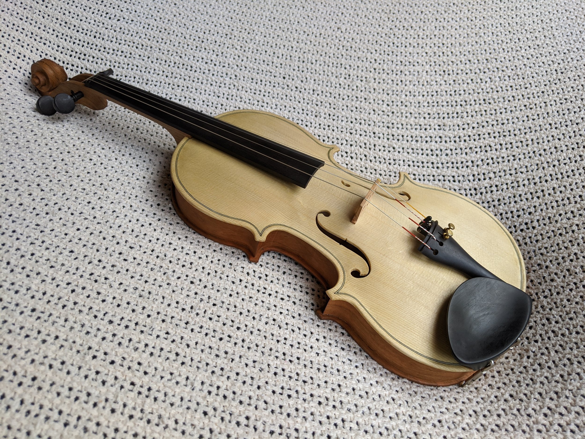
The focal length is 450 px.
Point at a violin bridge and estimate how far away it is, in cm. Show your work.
Location: (365, 201)
Edge pixels: (352, 222), (379, 178)
Span in the image = √((379 − 352)² + (222 − 178)²) = 52 px
Actual span ≈ 4.0 cm
Distance = focal length × actual span ÷ span in the image = 450 × 4.0 ÷ 52 = 34.6 cm
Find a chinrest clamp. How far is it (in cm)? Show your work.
Location: (478, 374)
Edge pixels: (459, 386), (495, 362)
Span in the image = √((495 − 459)² + (386 − 362)²) = 43 px
Actual span ≈ 3.0 cm
Distance = focal length × actual span ÷ span in the image = 450 × 3.0 ÷ 43 = 31.4 cm
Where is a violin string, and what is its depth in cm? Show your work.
Location: (122, 88)
Edge pixels: (92, 76), (434, 237)
Span in the image = √((434 − 92)² + (237 − 76)²) = 378 px
Actual span ≈ 34.3 cm
Distance = focal length × actual span ÷ span in the image = 450 × 34.3 ÷ 378 = 40.8 cm
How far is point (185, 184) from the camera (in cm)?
35.8
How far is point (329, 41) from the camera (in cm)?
50.6
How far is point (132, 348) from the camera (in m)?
0.314
